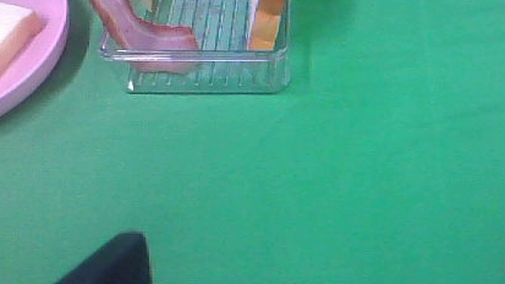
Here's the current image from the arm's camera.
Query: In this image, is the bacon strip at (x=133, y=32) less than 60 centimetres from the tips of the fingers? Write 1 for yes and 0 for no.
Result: 1
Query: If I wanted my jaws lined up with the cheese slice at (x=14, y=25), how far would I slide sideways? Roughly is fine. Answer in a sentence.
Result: The left/right displacement of the cheese slice at (x=14, y=25) relative to the tool tip is 9 inches left.
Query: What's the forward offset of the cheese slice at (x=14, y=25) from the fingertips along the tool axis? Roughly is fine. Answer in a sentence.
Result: In the pointing direction, the distance still to close between the jaws and the cheese slice at (x=14, y=25) is 14 inches.
